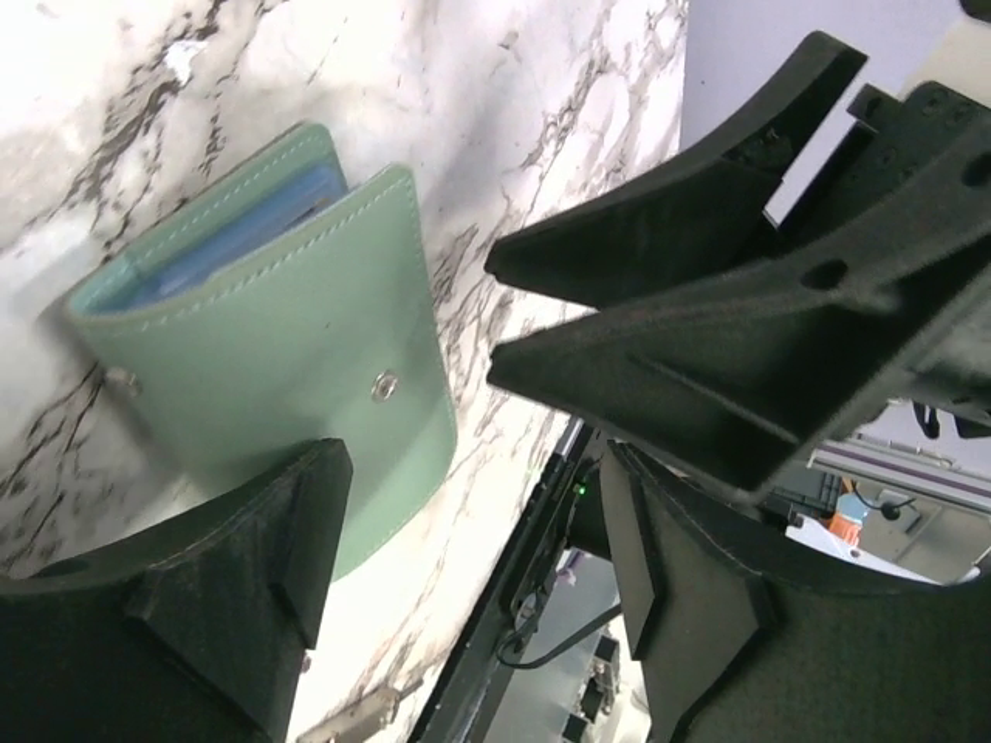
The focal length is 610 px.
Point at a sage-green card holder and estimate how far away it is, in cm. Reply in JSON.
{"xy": [304, 341], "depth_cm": 13.1}
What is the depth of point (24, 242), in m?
0.10
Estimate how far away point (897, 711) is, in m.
0.05
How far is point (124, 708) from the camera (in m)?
0.07
